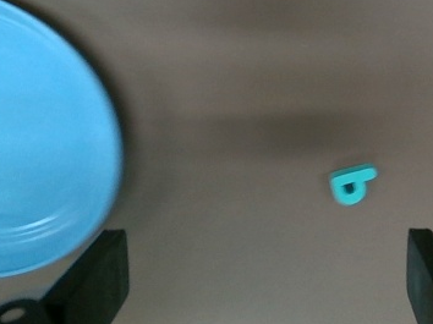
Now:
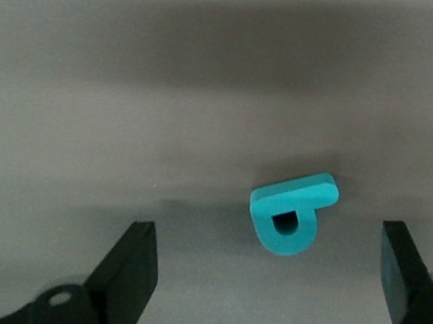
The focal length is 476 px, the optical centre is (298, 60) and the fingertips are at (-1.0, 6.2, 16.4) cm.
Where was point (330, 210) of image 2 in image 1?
[372, 181]
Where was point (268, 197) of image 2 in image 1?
[339, 176]
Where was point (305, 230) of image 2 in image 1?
[359, 191]
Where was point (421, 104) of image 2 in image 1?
[417, 128]
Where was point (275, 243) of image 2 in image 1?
[343, 199]
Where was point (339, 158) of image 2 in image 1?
[375, 155]
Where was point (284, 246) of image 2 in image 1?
[348, 200]
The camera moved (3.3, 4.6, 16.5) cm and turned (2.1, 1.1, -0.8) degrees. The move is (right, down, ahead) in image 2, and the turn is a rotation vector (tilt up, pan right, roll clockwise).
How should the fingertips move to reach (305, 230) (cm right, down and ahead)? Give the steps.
In image 1: (359, 191)
Lens distortion: small
Without the rotation = (359, 191) rotated by (-2.1, -1.1, 0.8) degrees = (348, 210)
Parallax in x = 348 − 305 = 43 px
Pixels from centre = 348 − 298 = 50 px
Depth = (focal length × move right − pixels from centre × move ahead) / parallax = (476 × 3.3 − 50 × 16.5) / 43 = (1570.8 − 825) / 43 = 745.8 / 43 = 17.3 cm
Right of the camera = (x − centre x) × depth / focal length = (305 − 298) × 17.3 / 476 = 0.3 cm
Down from the camera = (y − centre y) × depth / focal length = (230 − 60) × 17.3 / 476 = 6.2 cm
From the fingertips = (right, down, depth) − fingertips = (0.3, 6.2, 17.3) − (-1.0, 6.2, 16.4) = (1.3, 0.0, 0.9) cm
If I closed now, would that point be between the fingertips? maybe
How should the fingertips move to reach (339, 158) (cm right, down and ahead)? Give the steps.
In image 1: (375, 155)
Lens distortion: small
Without the rotation = (375, 155) rotated by (-2.1, -1.1, 0.8) degrees = (365, 174)
Parallax in x = 365 − 339 = 26 px
Pixels from centre = 365 − 298 = 67 px
Depth = (focal length × move right − pixels from centre × move ahead) / parallax = (476 × 3.3 − 67 × 16.5) / 26 = (1570.8 − 1105.5) / 26 = 465.3 / 26 = 17.9 cm
Right of the camera = (x − centre x) × depth / focal length = (339 − 298) × 17.9 / 476 = 1.5 cm
Down from the camera = (y − centre y) × depth / focal length = (158 − 60) × 17.9 / 476 = 3.7 cm
From the fingertips = (right, down, depth) − fingertips = (1.5, 3.7, 17.9) − (-1.0, 6.2, 16.4) = (2.5, -2.5, 1.5) cm
If I closed now, would that point be between the fingertips? no
